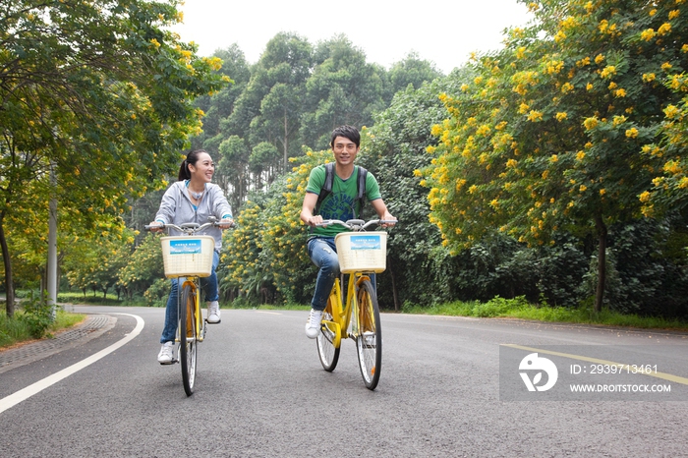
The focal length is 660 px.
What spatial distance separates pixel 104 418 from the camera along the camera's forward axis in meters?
4.18

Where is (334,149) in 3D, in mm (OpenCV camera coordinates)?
(-78, -658, 5527)

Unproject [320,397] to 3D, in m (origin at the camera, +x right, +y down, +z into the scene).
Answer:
(-0.16, 1.19, 4.71)

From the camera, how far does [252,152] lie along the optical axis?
2148 inches

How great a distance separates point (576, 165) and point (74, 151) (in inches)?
340

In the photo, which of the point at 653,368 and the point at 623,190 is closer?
the point at 653,368

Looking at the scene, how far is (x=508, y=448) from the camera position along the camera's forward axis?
3316 millimetres

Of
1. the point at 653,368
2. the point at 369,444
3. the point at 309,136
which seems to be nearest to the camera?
the point at 369,444

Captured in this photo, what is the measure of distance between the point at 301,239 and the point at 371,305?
84.1 ft

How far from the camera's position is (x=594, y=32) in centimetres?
1189

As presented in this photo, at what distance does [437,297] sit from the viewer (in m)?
24.2

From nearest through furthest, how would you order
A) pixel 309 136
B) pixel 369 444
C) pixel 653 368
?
pixel 369 444 → pixel 653 368 → pixel 309 136

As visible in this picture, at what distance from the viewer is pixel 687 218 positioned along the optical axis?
15195 mm

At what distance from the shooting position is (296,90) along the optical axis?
57281 millimetres

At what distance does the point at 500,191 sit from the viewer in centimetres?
1455

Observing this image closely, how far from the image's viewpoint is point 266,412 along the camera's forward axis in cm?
425

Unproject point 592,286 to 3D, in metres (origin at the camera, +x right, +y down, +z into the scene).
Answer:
(7.24, 1.68, 19.39)

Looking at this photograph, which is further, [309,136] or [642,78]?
[309,136]

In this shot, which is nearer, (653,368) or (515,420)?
(515,420)

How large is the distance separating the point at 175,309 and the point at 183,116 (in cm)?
628

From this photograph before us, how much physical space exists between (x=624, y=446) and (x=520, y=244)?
65.2 feet

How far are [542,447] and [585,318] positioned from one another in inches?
482

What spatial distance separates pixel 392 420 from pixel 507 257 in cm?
1898
